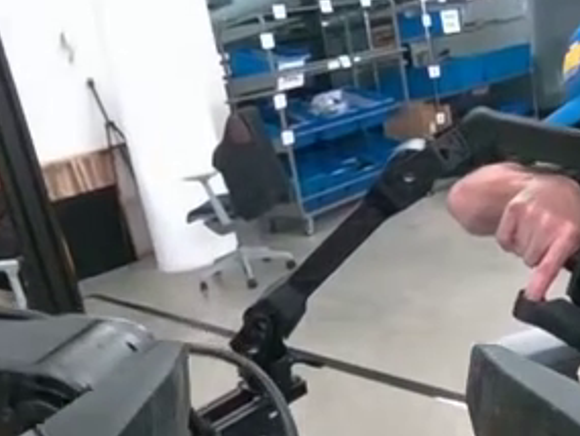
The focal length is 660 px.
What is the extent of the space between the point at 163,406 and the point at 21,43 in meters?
4.875

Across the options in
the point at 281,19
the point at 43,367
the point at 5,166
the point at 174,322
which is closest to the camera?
the point at 43,367

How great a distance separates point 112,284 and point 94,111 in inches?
52.62

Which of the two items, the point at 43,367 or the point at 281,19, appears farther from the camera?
the point at 281,19

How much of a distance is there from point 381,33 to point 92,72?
2.457m

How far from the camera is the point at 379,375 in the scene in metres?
2.800

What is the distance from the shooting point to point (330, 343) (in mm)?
3254

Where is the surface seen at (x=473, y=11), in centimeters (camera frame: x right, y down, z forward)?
(160.1, -180.2, 591.1)

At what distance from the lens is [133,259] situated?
17.220ft

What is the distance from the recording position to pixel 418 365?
2818 millimetres

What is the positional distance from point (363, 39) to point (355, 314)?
291.4 cm

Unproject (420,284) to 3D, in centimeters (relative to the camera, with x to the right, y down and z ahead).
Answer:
(74.9, 38.5, 380.8)

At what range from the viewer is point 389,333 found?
3.207 meters

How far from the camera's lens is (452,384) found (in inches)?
101.87

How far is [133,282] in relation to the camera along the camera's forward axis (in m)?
5.035

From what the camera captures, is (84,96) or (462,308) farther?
(84,96)

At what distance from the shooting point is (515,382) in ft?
0.287

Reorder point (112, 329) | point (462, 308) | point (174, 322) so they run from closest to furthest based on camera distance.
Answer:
point (112, 329) → point (462, 308) → point (174, 322)

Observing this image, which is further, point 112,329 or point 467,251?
point 467,251

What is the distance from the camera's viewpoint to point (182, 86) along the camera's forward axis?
471.7 cm

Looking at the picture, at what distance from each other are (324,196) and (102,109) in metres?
1.816

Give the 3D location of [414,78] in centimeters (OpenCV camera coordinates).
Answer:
(104.9, -117.4, 569.2)

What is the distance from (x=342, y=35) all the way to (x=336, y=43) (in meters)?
0.095
